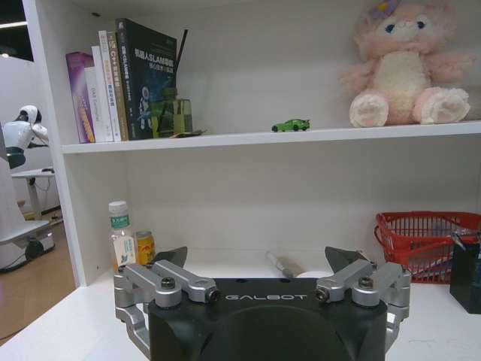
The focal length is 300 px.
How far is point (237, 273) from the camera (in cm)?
74.6
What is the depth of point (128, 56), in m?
0.634
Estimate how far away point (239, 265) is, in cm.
79.3
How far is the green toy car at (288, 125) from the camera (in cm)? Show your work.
Actual span ≈ 7.9 cm
Edge pixels: (272, 126), (309, 124)
Apparent span = √((309 − 272)² + (126 − 124)²) = 37 px
Depth = focal length × actual span ÷ apparent span = 300 × 7.9 ÷ 37 = 64.1 cm
